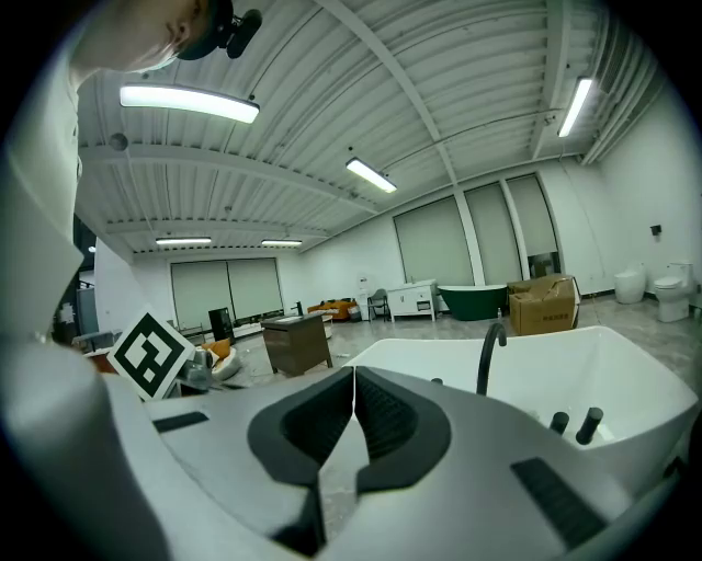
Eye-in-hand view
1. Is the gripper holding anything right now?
No, it's empty.
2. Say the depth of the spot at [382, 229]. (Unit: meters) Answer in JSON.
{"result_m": 4.3}
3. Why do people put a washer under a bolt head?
A washer spreads the bolt's clamping force over a wider area and helps protect the surface.
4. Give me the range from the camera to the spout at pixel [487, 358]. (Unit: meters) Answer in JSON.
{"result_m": 0.3}
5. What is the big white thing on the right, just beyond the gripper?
A bathtub.
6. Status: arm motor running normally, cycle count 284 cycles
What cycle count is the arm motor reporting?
284 cycles
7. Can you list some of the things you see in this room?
I can see bathtubs, a cardboard box, a toilet, cabinets, ceiling lights, window blinds and a black-and-white marker.
